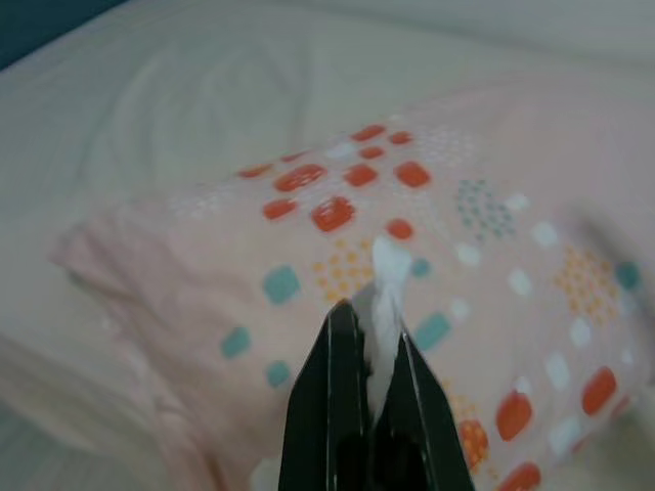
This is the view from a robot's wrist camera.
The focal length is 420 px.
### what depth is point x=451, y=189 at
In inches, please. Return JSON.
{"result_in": 13.1}

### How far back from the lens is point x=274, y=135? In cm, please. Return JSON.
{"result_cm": 58.7}

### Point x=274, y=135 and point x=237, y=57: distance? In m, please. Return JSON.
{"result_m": 0.274}

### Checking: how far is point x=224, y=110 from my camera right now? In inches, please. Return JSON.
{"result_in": 25.0}

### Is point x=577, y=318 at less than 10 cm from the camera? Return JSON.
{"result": false}

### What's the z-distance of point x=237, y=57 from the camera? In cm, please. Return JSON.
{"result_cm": 76.1}

